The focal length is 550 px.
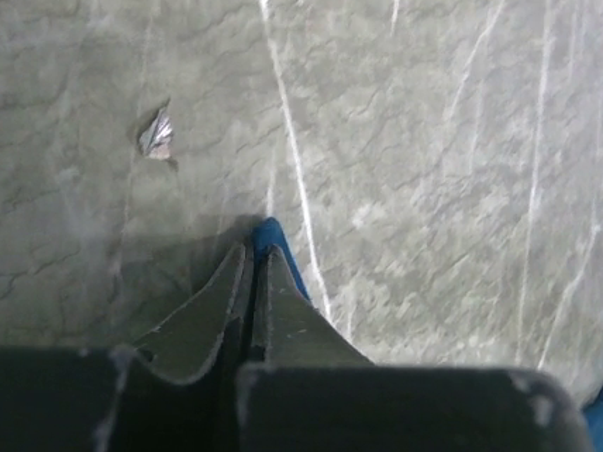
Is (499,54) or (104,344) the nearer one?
(104,344)

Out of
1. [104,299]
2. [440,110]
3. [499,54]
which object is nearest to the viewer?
[104,299]

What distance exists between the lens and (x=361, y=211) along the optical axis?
197 mm

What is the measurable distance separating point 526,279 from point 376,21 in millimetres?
187

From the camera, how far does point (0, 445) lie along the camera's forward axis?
3.1 cm

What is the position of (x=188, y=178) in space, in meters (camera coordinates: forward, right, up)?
(0.141, -0.029, 0.012)

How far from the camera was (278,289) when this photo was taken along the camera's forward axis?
0.108m

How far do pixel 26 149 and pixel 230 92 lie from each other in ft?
0.187

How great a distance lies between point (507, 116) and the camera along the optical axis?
27.8cm

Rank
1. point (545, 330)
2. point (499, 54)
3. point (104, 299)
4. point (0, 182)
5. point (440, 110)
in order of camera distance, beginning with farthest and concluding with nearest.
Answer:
point (545, 330), point (499, 54), point (440, 110), point (104, 299), point (0, 182)

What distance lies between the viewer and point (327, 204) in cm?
18.3

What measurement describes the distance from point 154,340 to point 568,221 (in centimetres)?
33.8

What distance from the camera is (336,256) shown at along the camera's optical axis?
18.9 centimetres

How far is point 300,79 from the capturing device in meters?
0.167

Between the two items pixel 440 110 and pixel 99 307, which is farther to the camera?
pixel 440 110

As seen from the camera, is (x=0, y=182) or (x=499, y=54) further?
(x=499, y=54)

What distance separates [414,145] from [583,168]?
21.3 centimetres

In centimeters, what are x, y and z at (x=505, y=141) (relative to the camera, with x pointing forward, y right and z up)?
(27.8, 10.2, 4.3)

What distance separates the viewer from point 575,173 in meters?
0.362

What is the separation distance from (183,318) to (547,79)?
0.951ft

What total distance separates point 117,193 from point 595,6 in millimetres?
366

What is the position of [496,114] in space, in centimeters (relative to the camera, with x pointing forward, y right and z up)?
(26.9, 9.5, 5.4)

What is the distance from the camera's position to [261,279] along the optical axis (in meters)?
0.119
